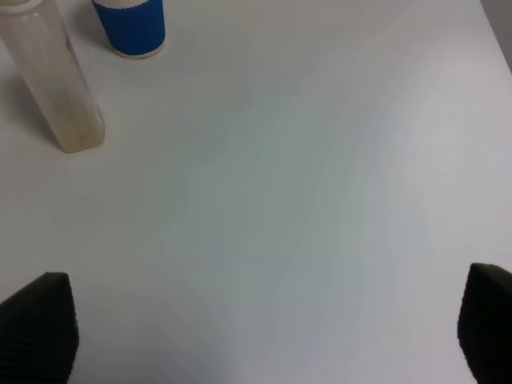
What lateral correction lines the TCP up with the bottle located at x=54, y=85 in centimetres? 15.0 centimeters to the left.
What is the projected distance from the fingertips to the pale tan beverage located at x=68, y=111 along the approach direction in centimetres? 28.1 centimeters.
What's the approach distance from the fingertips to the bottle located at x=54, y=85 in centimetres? 26.3 centimeters.
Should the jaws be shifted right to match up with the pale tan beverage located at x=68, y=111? No.
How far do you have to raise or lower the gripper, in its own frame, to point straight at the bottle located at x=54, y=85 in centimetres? 1.2 centimeters up.
